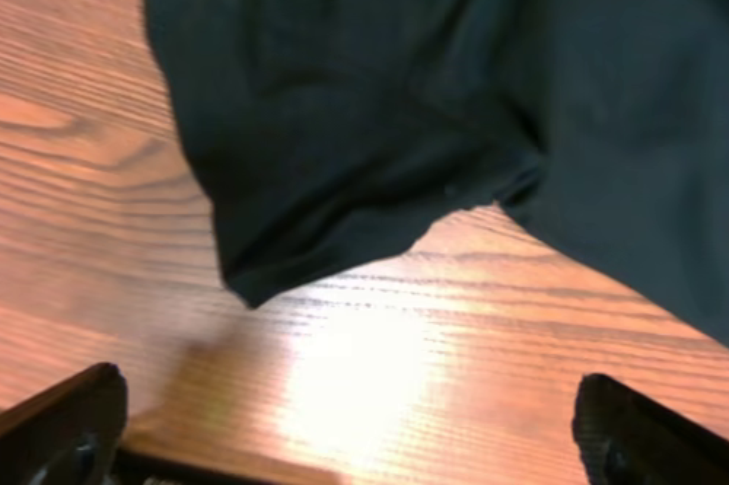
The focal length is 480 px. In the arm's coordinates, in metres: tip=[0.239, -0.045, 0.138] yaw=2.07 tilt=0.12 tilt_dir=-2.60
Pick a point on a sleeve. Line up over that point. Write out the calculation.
Sleeve: at (322, 152)
Spot straight below the gripper: (353, 194)
Gap right in the picture ~ -0.014 m
Gap up in the picture ~ 0.020 m
Picture right, in the arm's axes = (cos(yaw), sin(yaw)) = (cos(2.07), sin(2.07)) = (-0.479, 0.878)
Picture up, in the arm's axes = (-sin(yaw), cos(yaw)) = (-0.878, -0.479)
Move = gap right * picture right + gap up * picture up = -0.014 * (-0.479, 0.878) + 0.020 * (-0.878, -0.479) = (-0.011, -0.022) m
Target = tip + move = (0.239, -0.045) + (-0.011, -0.022) = (0.228, -0.067) m
Distance to move = sqrt((-0.011)**2 + (-0.022)**2) = 0.025 m
Already lined up (within 0.02 m)? 0.025 >= 0.02, so no
